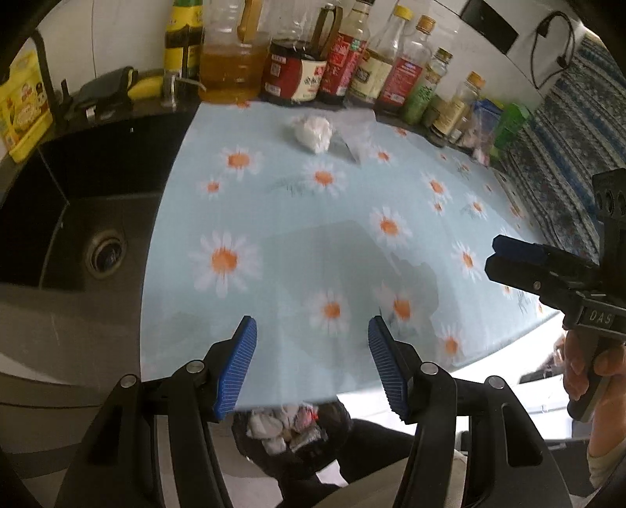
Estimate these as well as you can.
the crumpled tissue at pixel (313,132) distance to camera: 0.269 m
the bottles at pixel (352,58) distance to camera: 0.305 m
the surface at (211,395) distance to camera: 0.064 m
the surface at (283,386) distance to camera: 0.169 m
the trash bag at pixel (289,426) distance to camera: 0.456 m
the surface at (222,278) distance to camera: 0.195 m
